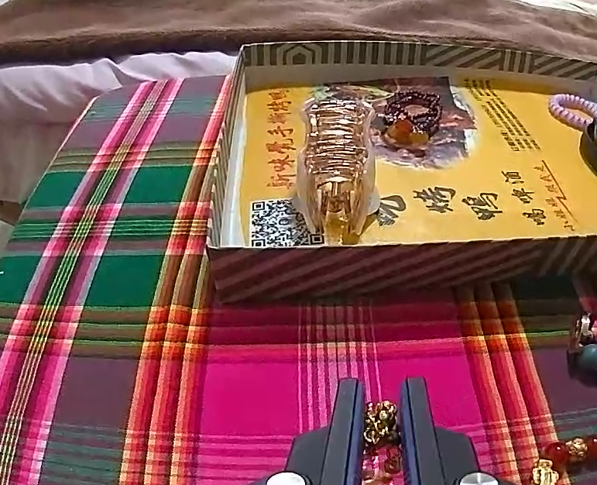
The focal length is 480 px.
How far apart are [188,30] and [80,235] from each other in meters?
0.395

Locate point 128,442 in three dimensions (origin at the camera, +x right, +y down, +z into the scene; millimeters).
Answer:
(-70, 76, 167)

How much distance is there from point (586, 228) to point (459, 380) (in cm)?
13.5

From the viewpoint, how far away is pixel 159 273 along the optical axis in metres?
0.231

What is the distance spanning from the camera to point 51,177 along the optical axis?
29.6cm

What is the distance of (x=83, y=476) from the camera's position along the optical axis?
0.510 ft

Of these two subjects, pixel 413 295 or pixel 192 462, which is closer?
pixel 192 462

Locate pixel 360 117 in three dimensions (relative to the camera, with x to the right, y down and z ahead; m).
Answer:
(0.030, -0.064, 0.235)

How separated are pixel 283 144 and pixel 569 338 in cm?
20.6

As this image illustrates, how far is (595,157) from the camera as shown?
0.913ft

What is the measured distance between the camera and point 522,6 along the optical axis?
2.504 feet

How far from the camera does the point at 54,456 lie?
160 mm

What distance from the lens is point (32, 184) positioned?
53.9 cm

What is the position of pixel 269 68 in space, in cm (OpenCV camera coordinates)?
(-2.7, -13.9, 36.5)

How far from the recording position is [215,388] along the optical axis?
0.604 feet

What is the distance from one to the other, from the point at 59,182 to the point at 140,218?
3.30 inches

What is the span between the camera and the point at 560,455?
145mm

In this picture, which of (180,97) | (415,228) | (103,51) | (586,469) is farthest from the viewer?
(103,51)

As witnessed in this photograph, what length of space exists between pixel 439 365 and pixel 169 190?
183 mm

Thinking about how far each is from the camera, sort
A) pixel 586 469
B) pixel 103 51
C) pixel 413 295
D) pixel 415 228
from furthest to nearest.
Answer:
1. pixel 103 51
2. pixel 415 228
3. pixel 413 295
4. pixel 586 469

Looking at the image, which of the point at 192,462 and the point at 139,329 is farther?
the point at 139,329

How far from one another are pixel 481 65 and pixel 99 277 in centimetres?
33.5

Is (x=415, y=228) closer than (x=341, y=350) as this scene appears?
No
